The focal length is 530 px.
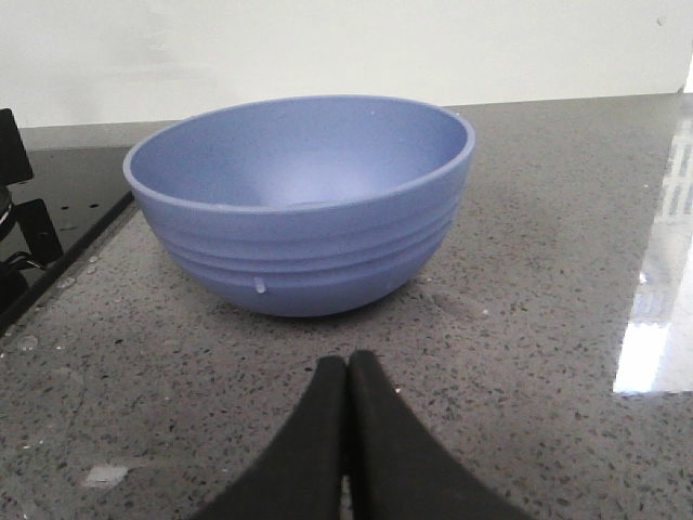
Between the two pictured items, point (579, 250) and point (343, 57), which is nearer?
point (579, 250)

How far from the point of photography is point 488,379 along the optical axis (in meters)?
0.201

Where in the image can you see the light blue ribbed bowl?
(304,199)

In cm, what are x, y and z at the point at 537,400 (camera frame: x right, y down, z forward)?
(6.7, 5.4, 19.1)

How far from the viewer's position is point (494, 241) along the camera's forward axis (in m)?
0.291

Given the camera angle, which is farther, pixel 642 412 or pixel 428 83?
pixel 428 83

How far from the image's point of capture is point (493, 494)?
0.215 feet

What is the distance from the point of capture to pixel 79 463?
179 millimetres

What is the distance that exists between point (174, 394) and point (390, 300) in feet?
0.334

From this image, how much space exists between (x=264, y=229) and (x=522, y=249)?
0.160 meters

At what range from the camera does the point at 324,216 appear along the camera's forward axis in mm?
176

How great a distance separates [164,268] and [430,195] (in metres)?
0.169

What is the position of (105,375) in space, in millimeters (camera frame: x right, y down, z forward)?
(-99, 51, 216)

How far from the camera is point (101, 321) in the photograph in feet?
0.821

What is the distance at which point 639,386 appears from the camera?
0.195m

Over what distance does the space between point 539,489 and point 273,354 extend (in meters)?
0.111

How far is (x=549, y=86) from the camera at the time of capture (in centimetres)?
54.7

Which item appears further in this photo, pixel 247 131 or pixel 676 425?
pixel 247 131
